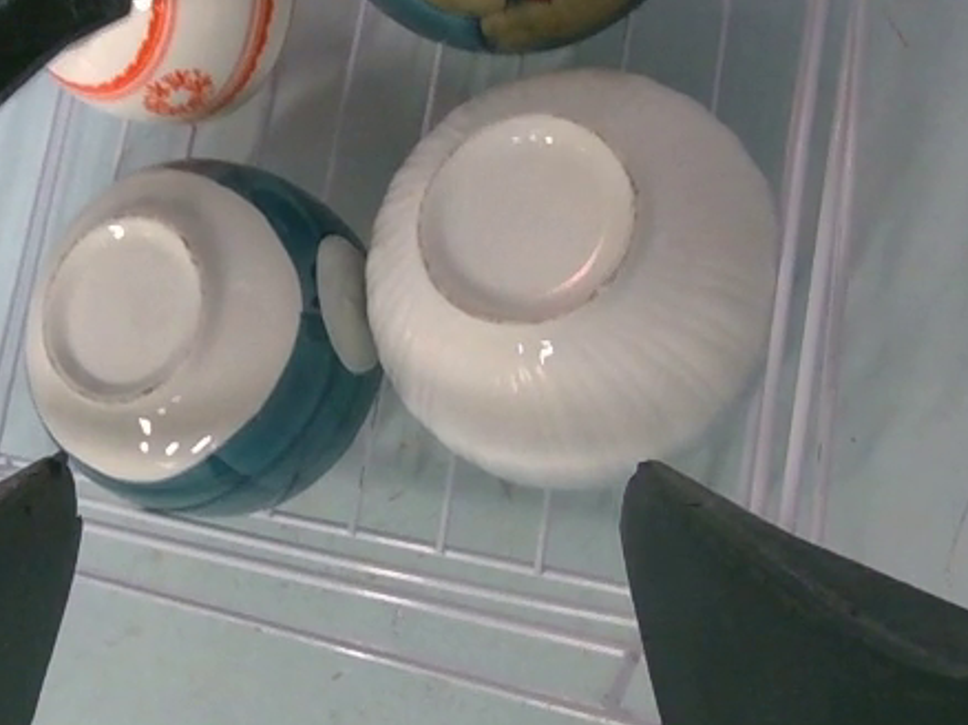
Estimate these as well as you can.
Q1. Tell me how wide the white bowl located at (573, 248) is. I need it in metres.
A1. approx. 0.102 m

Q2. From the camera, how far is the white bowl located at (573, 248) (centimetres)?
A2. approx. 22.0 cm

